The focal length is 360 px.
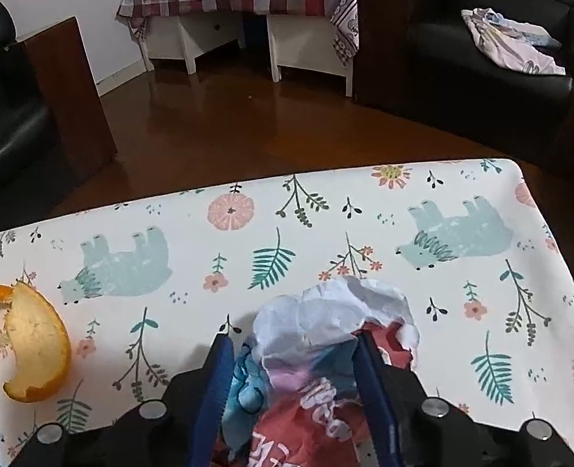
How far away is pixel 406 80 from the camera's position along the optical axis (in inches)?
42.30

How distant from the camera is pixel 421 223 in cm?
17.0

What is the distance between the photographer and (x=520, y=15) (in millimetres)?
963

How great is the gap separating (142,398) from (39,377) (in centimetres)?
4.5

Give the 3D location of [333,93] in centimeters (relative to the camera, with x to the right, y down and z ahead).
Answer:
(18.4, -56.7, 136.6)

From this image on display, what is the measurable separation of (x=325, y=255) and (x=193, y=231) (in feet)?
0.216

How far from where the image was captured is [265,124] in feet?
4.027

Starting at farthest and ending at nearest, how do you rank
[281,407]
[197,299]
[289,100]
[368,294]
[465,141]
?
[289,100]
[465,141]
[197,299]
[368,294]
[281,407]

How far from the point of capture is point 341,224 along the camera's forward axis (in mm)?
172

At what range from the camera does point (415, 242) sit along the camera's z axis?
164mm

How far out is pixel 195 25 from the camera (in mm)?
1555

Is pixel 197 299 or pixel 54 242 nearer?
pixel 197 299

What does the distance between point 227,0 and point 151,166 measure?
0.783m

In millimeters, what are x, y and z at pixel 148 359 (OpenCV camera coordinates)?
(-58, 52, 134)

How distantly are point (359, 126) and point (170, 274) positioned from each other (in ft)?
3.705

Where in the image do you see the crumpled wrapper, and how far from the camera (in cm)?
[315, 381], 9.8 cm

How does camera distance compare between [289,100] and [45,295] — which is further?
[289,100]

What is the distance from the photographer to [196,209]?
0.181 meters
